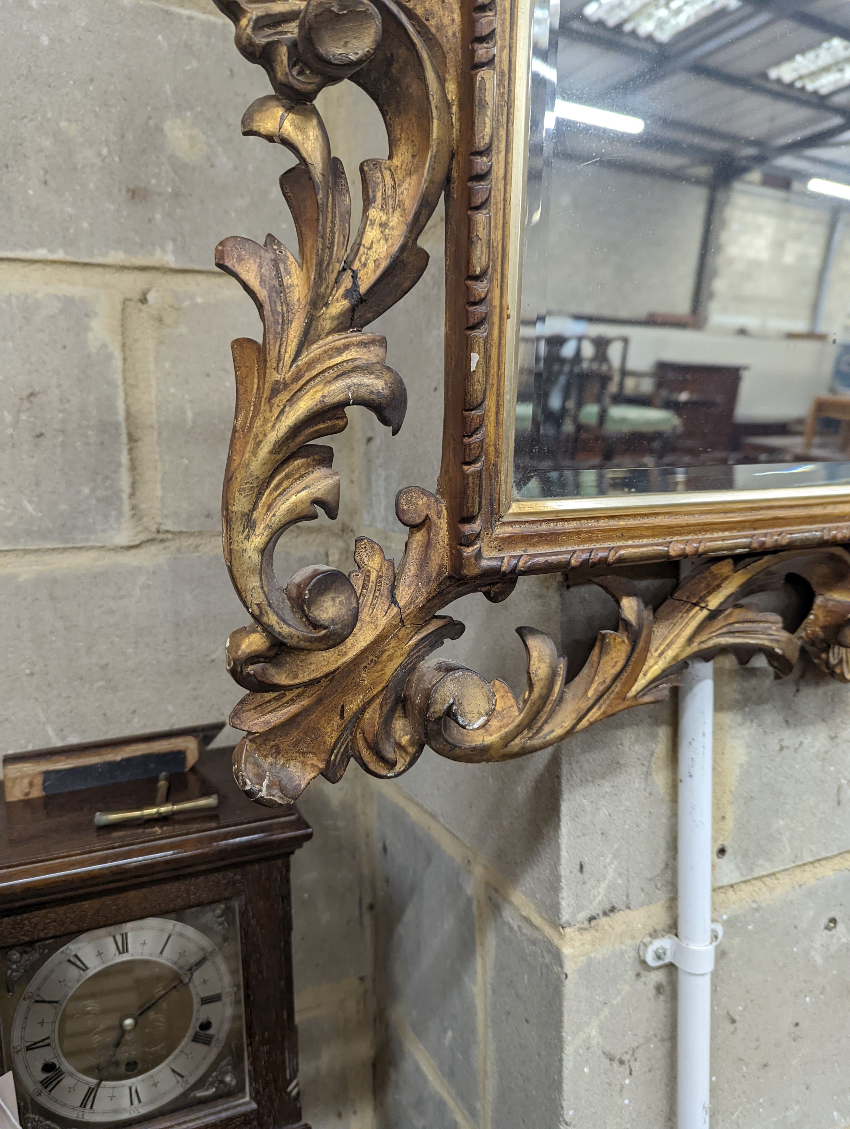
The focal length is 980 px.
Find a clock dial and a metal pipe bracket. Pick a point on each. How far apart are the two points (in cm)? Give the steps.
Clock dial: at (122, 1020), depth ≈ 71.2 cm
Metal pipe bracket: at (682, 952), depth ≈ 69.1 cm
Gap across the image ≈ 40.5 cm
Depth gap = 71.2 - 69.1 = 2.1 cm
Total distance = √(gap across the image² + depth gap²) = √(40.5² + 2.1²) = 40.6 cm
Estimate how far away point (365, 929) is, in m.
0.986
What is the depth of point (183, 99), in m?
0.793
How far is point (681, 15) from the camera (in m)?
0.550
